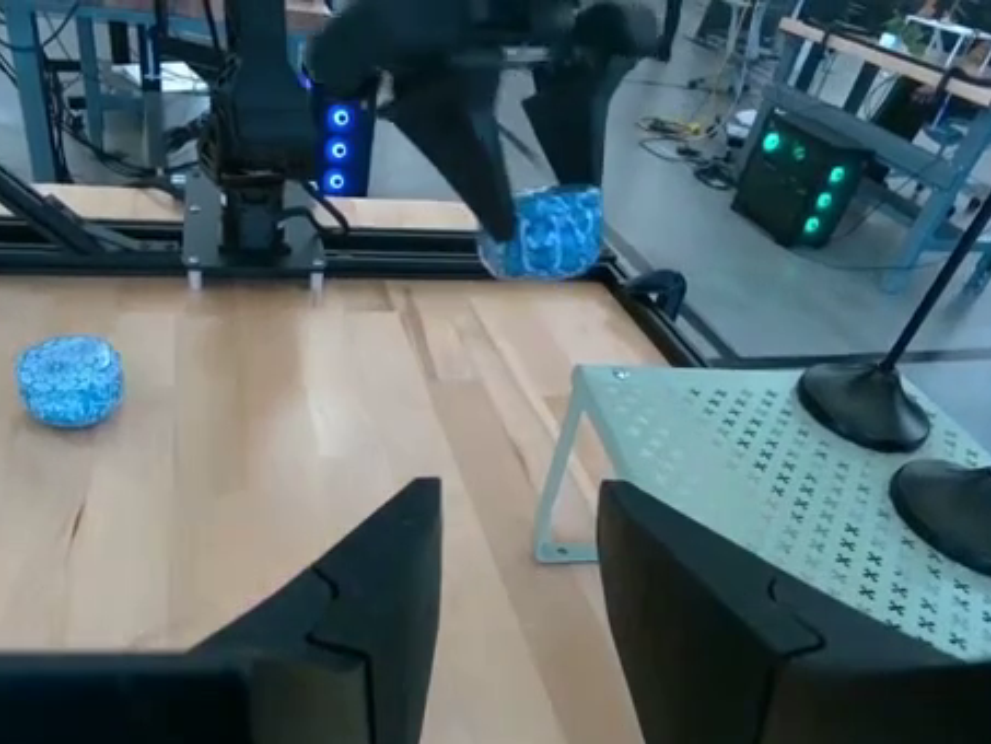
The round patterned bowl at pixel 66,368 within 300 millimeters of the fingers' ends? No
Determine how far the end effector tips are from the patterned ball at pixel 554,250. Approximately 239 millimeters
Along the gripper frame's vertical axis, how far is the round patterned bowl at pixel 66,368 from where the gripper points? Down by 91 millimeters
